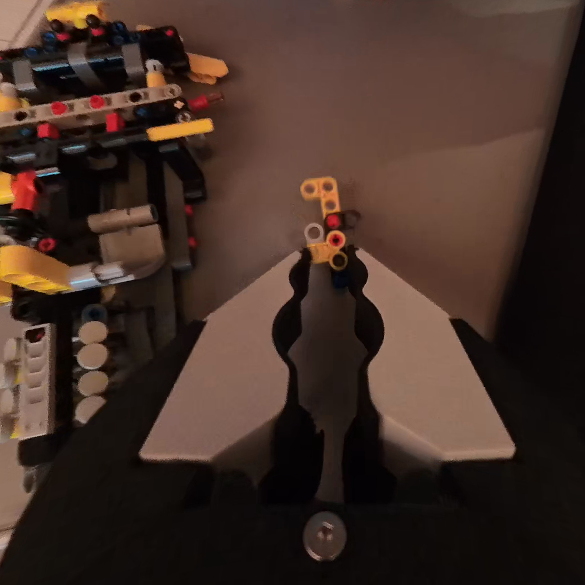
distance from camera to the spot at (254, 48) = 20.2 cm
camera-to-spot at (262, 229) distance = 17.1 cm
estimated depth of the spot at (492, 217) = 16.0 cm
d_depth(the spot at (71, 92), the spot at (74, 283)) = 7.0 cm
the spot at (182, 203) distance to camera = 16.6 cm
true distance the spot at (262, 229) to the spot at (492, 217) = 10.9 cm
the spot at (414, 89) depth estimate = 18.4 cm
